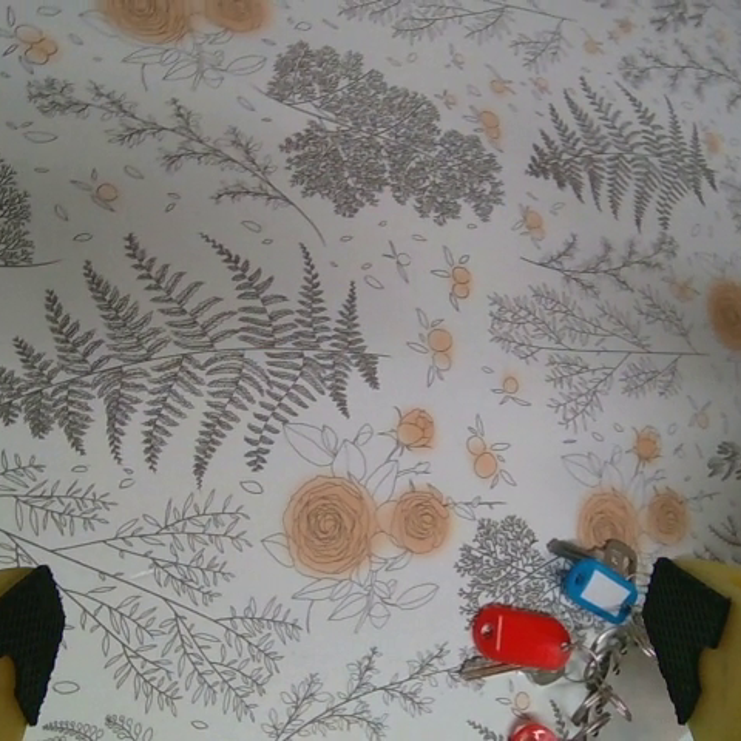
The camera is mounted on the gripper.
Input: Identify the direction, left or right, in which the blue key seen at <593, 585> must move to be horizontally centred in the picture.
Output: Left
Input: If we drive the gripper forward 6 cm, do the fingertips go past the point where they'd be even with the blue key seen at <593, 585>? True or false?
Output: False
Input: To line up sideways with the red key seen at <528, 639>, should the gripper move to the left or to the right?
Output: Right
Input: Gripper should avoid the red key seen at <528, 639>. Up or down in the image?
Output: Up
